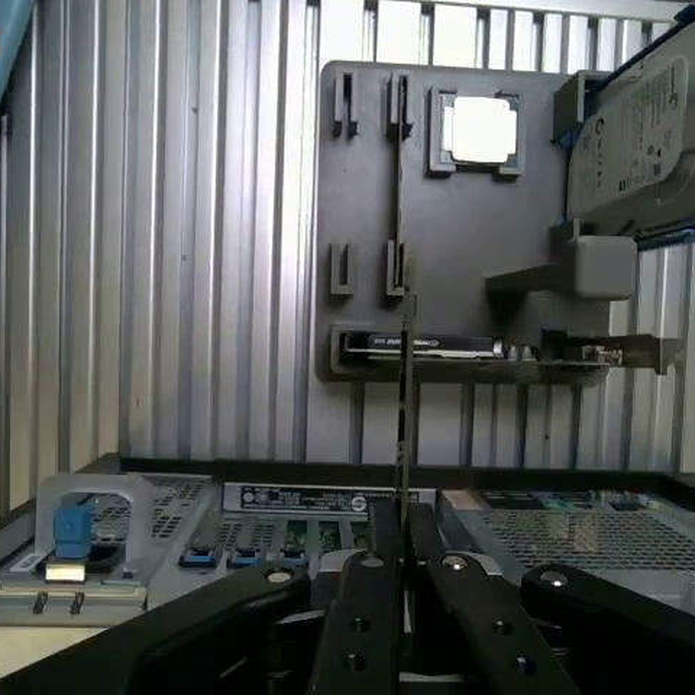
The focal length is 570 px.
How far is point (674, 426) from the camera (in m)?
0.42
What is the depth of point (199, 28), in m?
0.38
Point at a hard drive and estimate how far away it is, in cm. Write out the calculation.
Position in the image: (653, 145)
Edges: (651, 49), (651, 235)
Size in the image = 235 - 49 = 186 px
True size ≈ 9.9 cm
Distance from the camera = focal length × true size / size in the image = 570 × 9.9 / 186 = 30.3 cm
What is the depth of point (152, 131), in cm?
38.1
